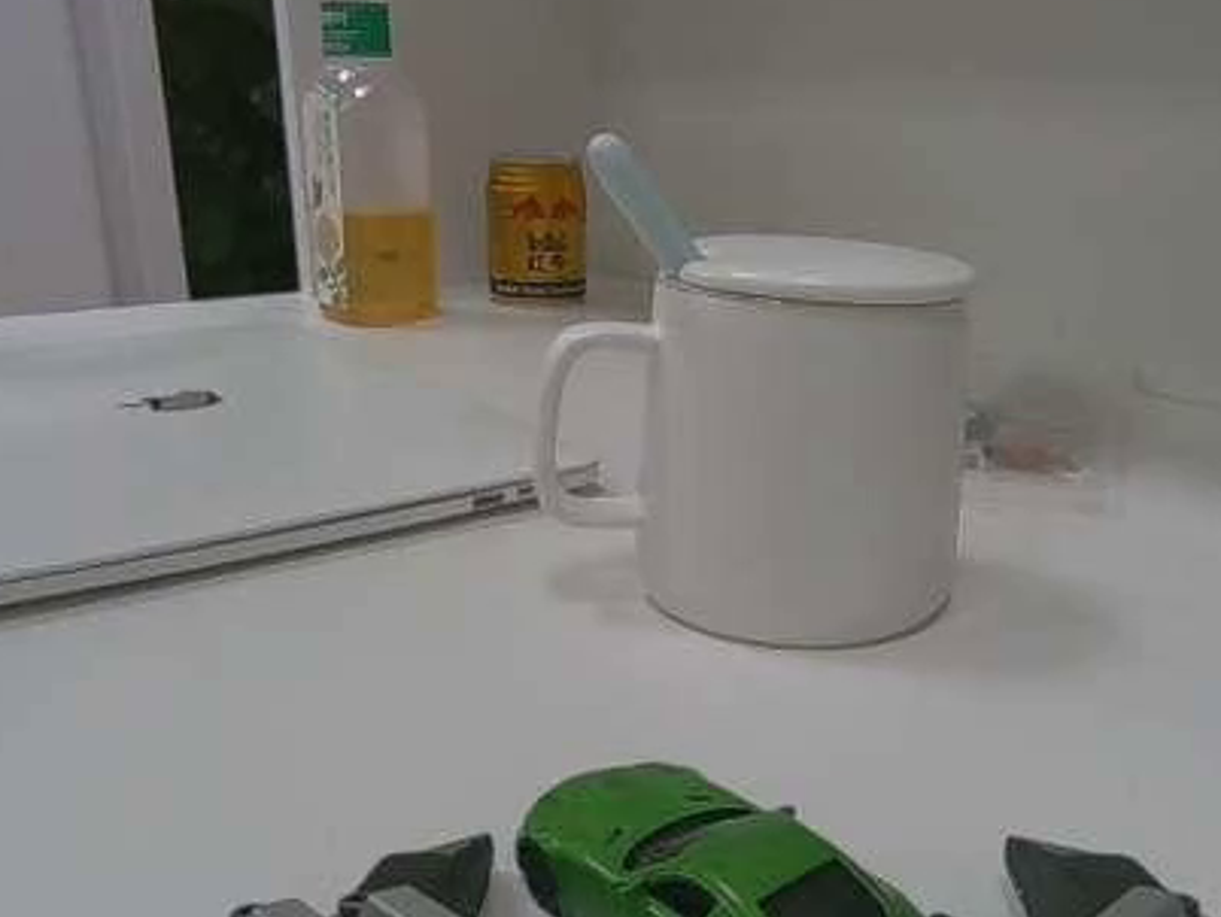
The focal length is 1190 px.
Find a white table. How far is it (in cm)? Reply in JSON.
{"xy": [101, 766], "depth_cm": 25.0}
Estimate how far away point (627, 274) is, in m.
0.88
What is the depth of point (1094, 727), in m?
0.28
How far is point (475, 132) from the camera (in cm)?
82.3
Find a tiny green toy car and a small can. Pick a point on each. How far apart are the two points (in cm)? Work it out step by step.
Tiny green toy car: at (715, 876), depth ~ 18.5 cm
Small can: at (536, 229), depth ~ 74.3 cm
Difference in the image plane ~ 29.0 cm
Depth difference = 74.3 - 18.5 = 55.8 cm
Straight-line distance = sqrt(difference in the image plane**2 + depth difference**2) = sqrt(29.0**2 + 55.8**2) = 62.9 cm
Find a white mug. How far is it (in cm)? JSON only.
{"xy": [800, 432], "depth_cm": 29.4}
